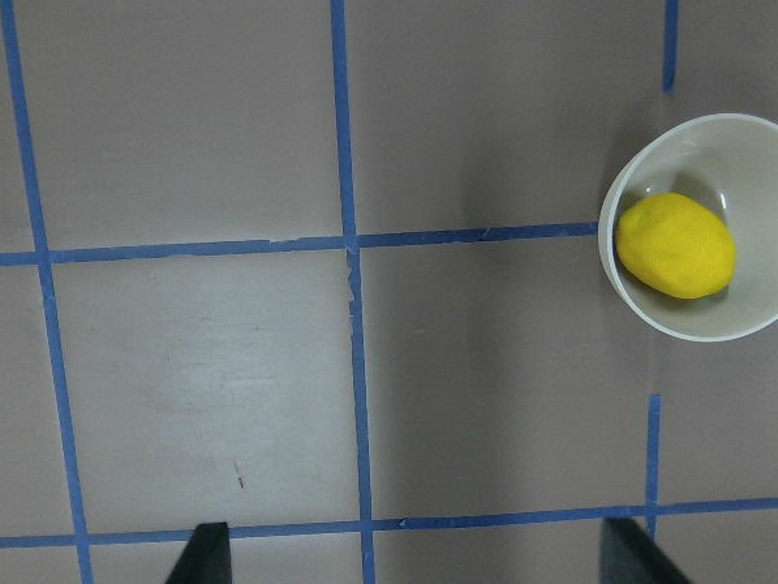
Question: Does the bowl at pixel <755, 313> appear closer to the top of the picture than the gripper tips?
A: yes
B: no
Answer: A

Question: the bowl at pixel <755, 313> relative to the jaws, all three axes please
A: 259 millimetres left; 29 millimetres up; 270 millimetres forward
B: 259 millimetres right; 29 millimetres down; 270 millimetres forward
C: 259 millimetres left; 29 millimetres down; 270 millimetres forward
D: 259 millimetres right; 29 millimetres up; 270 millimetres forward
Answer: D

